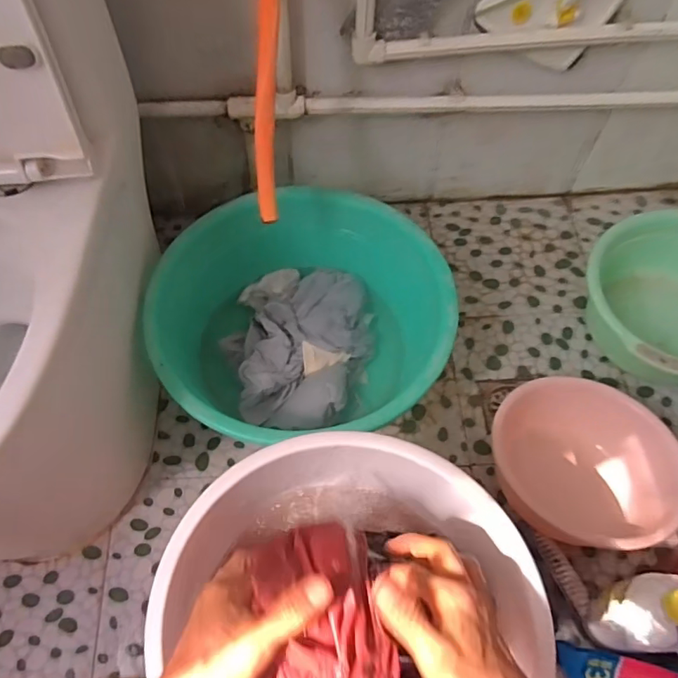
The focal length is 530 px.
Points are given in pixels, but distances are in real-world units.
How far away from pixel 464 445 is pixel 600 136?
0.593 meters

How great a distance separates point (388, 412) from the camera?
0.691 meters

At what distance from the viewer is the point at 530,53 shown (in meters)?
0.865

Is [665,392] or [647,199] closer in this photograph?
[665,392]

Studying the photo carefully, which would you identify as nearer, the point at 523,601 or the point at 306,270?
the point at 523,601

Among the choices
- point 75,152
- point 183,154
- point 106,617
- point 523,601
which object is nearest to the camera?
point 523,601

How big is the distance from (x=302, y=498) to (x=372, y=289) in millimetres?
490

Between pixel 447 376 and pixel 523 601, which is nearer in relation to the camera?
pixel 523 601

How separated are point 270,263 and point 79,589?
0.616 m

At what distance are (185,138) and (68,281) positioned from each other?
0.539m

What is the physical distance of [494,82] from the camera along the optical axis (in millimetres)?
926

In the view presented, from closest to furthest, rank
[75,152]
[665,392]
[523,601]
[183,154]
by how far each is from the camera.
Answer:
1. [523,601]
2. [75,152]
3. [665,392]
4. [183,154]

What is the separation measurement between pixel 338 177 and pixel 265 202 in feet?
1.226

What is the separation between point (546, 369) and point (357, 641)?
0.695 meters

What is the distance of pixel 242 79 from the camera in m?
0.875

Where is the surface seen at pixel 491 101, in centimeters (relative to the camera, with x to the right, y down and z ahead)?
(24.8, -38.6, 95.0)

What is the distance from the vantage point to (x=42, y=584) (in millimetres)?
717

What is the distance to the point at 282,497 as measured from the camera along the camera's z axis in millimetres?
537

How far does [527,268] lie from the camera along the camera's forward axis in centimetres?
103.1

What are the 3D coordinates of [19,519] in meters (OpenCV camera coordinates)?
(-0.494, 0.279, 0.759)

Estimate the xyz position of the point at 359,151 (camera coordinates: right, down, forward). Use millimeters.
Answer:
(35, -350, 1064)

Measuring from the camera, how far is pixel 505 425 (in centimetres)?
76.8

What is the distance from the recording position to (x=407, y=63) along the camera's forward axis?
86.8 cm
